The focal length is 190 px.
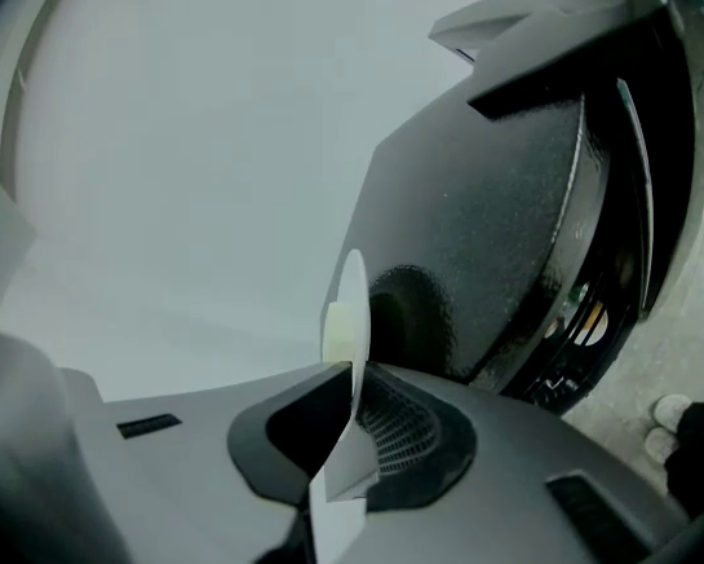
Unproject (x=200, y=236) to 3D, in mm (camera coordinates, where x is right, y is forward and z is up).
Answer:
(-348, 378, 99)

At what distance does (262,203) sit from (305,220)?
0.10 meters

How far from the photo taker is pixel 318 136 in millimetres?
324

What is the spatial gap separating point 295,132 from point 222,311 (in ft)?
1.51

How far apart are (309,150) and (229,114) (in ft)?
0.62

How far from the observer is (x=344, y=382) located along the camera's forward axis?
9.8 centimetres

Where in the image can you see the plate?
(350,303)

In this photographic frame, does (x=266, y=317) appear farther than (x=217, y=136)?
Yes

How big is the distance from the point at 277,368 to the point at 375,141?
0.65m

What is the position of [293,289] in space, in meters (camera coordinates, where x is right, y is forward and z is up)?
(-0.140, 0.463, -0.018)

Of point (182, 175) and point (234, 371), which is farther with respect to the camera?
point (234, 371)

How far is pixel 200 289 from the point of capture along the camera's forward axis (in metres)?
0.43

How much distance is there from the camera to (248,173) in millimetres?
338

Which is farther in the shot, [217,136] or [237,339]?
[237,339]

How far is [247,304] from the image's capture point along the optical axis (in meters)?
0.47

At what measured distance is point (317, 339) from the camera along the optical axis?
53.0cm

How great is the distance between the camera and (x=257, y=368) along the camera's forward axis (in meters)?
0.54

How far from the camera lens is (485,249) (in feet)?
0.27
